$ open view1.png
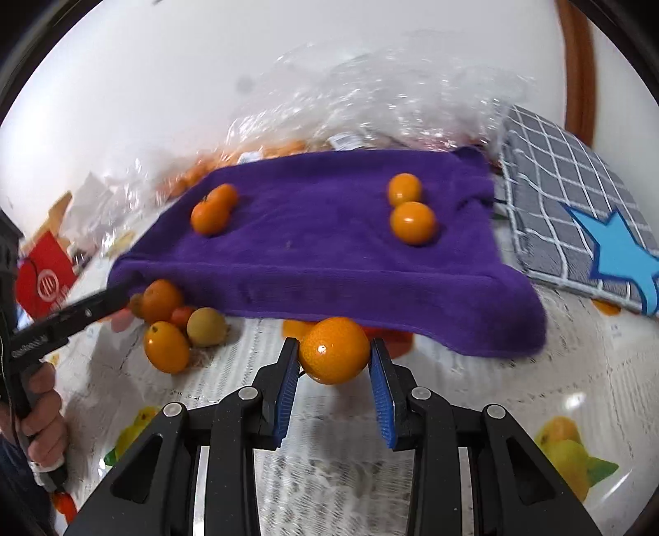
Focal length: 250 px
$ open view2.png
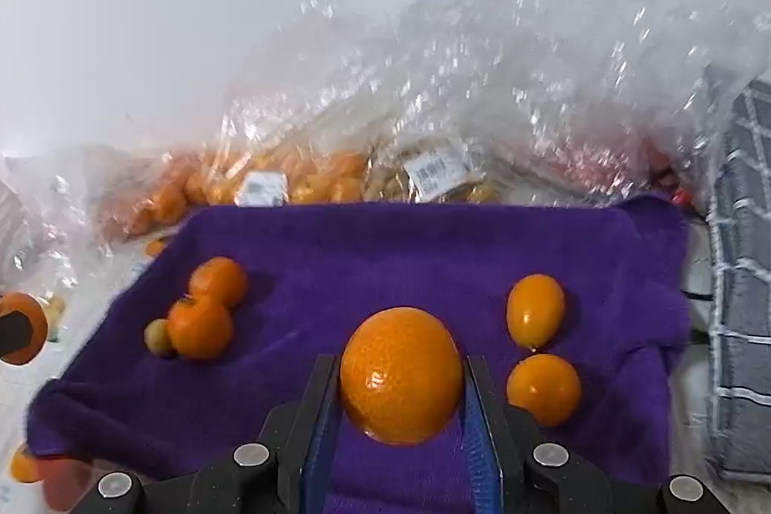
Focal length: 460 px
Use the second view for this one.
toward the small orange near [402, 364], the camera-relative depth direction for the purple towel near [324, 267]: closer
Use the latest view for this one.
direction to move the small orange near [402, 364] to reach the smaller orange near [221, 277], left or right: left
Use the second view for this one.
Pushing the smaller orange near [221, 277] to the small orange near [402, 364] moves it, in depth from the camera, closer
